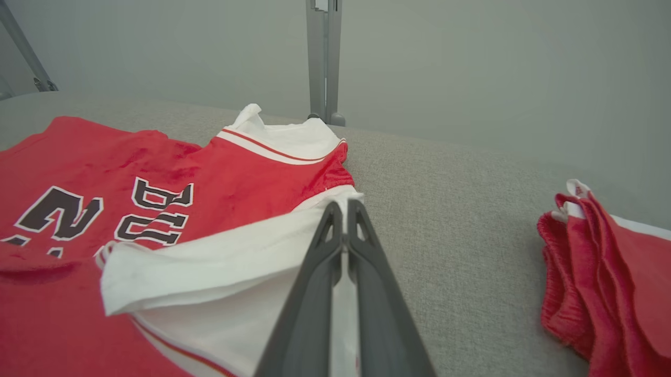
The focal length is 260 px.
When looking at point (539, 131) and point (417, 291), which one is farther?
point (539, 131)

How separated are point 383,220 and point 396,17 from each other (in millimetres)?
472

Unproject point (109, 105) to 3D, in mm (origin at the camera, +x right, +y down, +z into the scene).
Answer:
(-363, -133, 401)

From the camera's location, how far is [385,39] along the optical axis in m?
0.54

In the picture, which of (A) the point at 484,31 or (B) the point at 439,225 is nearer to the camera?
(B) the point at 439,225

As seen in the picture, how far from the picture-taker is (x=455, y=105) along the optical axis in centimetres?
58.9

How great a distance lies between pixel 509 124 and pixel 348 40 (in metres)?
0.41

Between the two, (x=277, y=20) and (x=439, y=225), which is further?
(x=277, y=20)

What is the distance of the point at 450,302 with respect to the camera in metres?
0.18

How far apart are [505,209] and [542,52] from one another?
0.43 meters

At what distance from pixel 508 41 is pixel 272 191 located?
1.773 feet

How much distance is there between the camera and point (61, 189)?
0.23 m

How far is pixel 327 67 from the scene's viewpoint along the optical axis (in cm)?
61.2

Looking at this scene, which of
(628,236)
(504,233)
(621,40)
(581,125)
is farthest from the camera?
(581,125)

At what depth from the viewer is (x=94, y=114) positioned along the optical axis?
0.37 m

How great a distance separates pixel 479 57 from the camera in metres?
0.52

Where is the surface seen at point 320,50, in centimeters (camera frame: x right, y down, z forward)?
(-3.7, -31.5, 58.8)

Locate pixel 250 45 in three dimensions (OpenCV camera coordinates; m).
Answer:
(-0.205, -0.340, 0.612)

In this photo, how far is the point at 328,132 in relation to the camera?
0.32 metres

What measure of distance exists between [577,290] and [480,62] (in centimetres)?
50.7

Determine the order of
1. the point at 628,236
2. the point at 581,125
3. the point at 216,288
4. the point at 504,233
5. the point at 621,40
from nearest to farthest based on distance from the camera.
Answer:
the point at 216,288
the point at 628,236
the point at 504,233
the point at 621,40
the point at 581,125

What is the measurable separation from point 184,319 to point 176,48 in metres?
0.77

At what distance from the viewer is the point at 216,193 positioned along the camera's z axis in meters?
0.23
